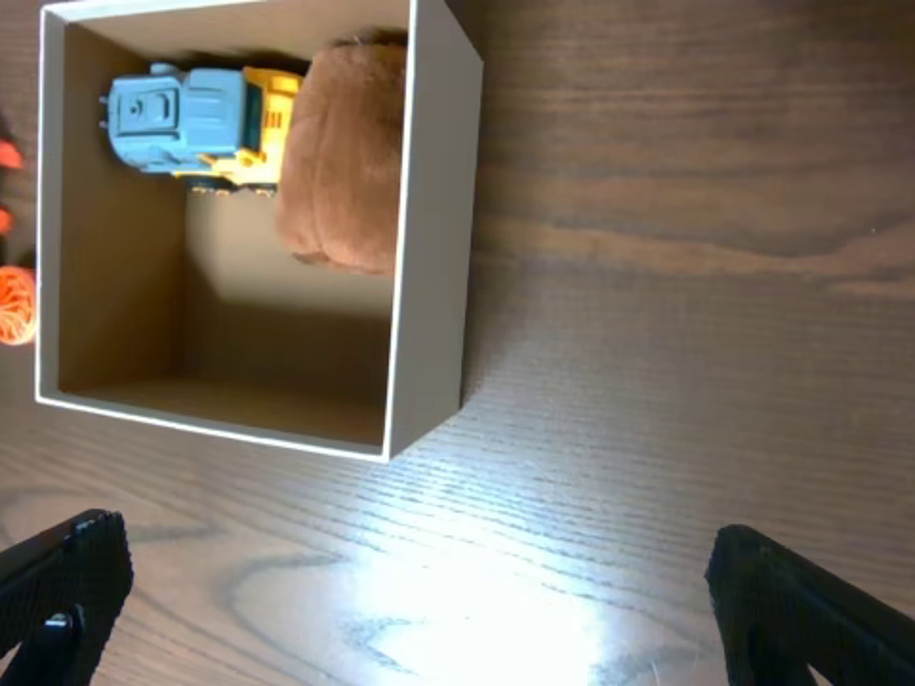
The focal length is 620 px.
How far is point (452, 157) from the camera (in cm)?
28.0
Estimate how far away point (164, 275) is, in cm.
37.3
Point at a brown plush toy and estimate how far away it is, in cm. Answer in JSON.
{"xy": [340, 178], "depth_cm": 25.6}
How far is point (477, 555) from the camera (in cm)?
34.0
